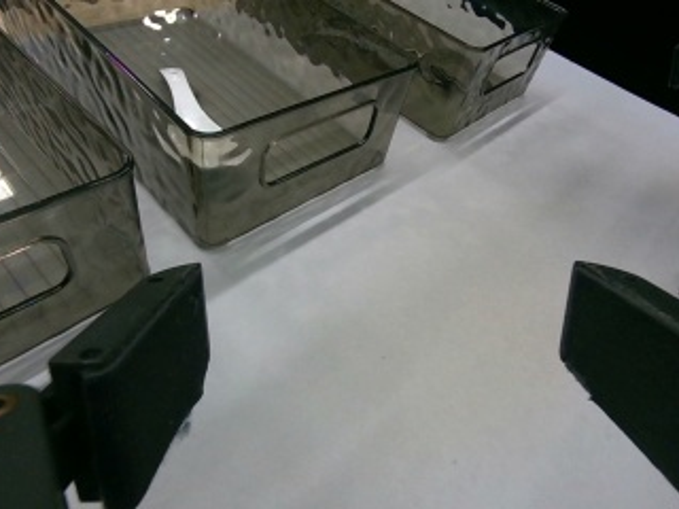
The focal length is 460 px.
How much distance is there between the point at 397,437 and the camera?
203 millimetres

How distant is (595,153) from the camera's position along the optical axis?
394 millimetres

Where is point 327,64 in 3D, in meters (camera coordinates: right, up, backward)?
(-0.008, 0.136, -0.329)

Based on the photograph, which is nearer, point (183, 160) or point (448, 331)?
point (183, 160)

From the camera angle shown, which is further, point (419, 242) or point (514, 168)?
point (514, 168)

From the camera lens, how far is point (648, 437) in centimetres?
7.1

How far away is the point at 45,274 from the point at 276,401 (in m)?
0.127

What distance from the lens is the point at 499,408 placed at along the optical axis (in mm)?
221

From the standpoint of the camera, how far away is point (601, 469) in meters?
0.210

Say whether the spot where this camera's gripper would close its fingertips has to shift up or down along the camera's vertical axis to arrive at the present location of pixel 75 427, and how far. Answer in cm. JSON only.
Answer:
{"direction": "down", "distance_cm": 1.7}

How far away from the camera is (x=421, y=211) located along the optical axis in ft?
0.996

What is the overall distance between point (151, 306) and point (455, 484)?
16.6 cm

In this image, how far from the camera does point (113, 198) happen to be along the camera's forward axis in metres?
0.176

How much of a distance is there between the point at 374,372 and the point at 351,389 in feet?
0.050

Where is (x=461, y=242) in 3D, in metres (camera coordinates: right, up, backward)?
(0.077, 0.007, -0.291)

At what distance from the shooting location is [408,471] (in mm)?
195

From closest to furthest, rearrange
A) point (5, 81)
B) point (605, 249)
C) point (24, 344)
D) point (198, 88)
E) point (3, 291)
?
point (24, 344) → point (3, 291) → point (5, 81) → point (605, 249) → point (198, 88)

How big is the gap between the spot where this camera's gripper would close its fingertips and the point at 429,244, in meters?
0.178

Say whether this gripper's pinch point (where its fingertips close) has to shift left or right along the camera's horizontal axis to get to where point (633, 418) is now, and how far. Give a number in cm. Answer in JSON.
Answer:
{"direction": "right", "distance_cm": 3.6}

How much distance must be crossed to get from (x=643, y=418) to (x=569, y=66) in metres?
0.540

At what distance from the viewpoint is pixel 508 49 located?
1.103ft

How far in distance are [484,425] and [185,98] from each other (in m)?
0.268

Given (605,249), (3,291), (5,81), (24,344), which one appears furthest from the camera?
(605,249)

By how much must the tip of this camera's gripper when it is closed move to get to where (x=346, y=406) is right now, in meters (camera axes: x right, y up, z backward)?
(-0.009, -0.061, -0.096)

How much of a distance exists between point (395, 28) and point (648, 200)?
0.793ft

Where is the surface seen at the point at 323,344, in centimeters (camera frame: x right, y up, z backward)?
(-0.8, -4.4, -22.7)

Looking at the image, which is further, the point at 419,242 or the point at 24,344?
the point at 419,242
